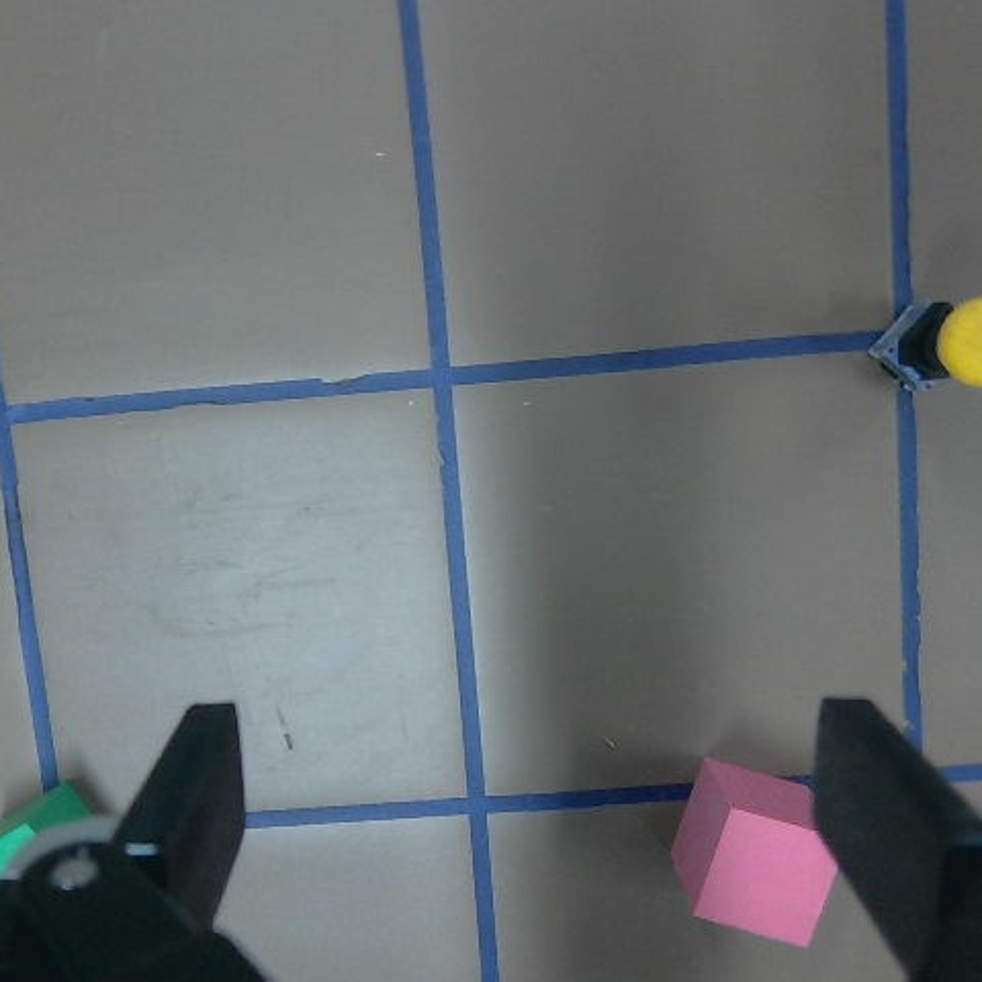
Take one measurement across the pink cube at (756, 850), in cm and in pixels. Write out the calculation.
Real size ≈ 8.1 cm
Endpoints: (734, 929), (777, 778)
Size in pixels = √((777 − 734)² + (929 − 778)²) = 157 px
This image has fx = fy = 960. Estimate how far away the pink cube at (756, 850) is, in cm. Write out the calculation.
Depth = focal length × real size / size in pixels = 960 × 8.1 / 157 = 49.5 cm
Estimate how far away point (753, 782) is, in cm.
50.7
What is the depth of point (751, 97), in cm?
47.9
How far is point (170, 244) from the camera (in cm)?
49.8
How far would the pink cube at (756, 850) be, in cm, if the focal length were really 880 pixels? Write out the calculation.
Depth = focal length × real size / size in pixels = 880 × 8.1 / 157 = 45.4 cm
